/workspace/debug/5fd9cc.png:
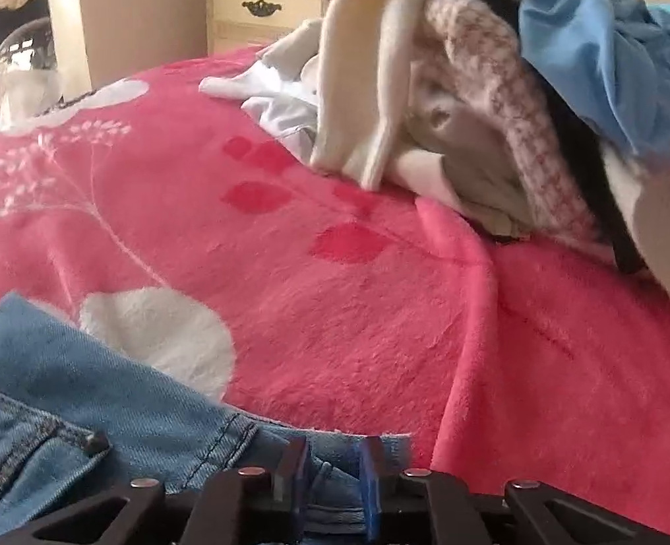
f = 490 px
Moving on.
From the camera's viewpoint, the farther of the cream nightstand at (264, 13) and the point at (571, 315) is the cream nightstand at (264, 13).
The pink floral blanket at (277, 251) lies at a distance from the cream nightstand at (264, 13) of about 116.6 cm.
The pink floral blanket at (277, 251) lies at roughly 29.7 cm from the camera.
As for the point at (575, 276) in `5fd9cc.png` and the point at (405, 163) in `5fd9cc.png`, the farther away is the point at (405, 163) in `5fd9cc.png`.
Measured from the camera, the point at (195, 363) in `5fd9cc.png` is 22.1 cm away.
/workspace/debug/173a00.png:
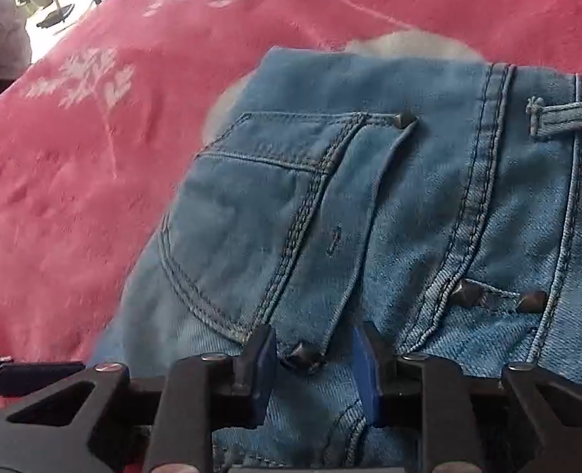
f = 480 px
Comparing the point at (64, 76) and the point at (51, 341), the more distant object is the point at (64, 76).
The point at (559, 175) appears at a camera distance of 14.8 cm.
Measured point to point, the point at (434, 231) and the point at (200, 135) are 18.6 cm apart.
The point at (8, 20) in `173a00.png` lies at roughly 85.0 cm from the camera.
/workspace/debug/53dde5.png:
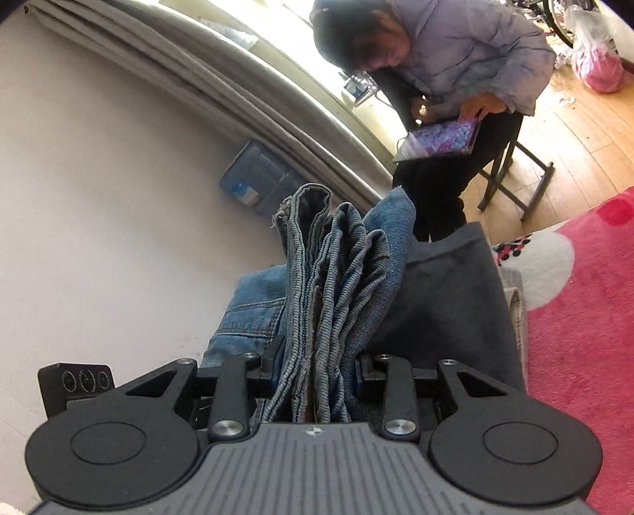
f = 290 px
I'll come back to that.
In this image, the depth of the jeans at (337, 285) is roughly 11.1 cm.
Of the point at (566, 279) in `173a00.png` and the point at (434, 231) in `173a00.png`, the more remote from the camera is the point at (434, 231) in `173a00.png`.
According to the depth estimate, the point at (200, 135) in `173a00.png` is 30.2 cm from the camera.
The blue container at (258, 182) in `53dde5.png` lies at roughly 100.2 cm from the camera.
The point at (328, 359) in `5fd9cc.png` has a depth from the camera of 22.6 cm.
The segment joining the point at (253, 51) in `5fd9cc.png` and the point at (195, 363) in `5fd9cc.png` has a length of 57.8 cm.
